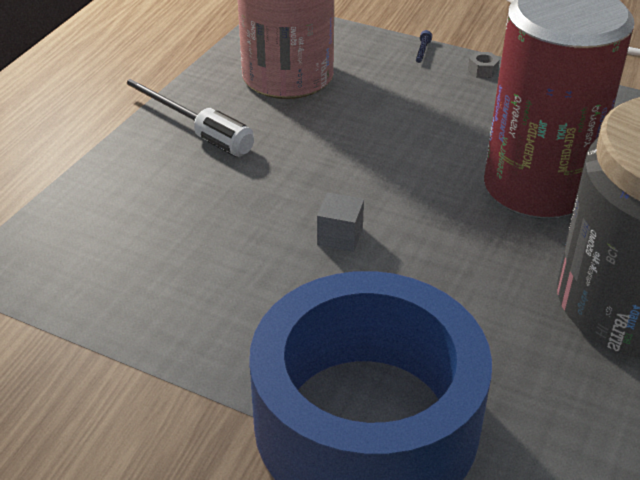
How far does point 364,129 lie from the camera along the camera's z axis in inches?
24.57

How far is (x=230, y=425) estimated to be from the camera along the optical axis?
0.438 metres

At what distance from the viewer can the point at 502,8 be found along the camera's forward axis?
2.483 feet

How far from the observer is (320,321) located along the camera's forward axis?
1.442 ft

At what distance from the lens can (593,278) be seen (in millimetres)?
454

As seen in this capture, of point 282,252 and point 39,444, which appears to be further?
point 282,252

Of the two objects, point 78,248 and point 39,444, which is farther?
point 78,248

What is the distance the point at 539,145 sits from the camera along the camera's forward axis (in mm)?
516

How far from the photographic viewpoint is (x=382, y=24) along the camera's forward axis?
0.736m

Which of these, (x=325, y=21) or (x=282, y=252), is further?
(x=325, y=21)

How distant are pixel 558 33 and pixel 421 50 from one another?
0.732ft

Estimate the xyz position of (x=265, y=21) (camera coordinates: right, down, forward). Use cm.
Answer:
(-3.6, -14.4, 61.1)

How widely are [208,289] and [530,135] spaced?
0.197 m

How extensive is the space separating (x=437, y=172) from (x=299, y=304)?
0.192m

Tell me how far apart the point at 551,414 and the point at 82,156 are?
1.104 ft

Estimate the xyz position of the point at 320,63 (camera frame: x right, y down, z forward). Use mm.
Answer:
(0, -122, 640)

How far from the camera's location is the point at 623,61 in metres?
0.495
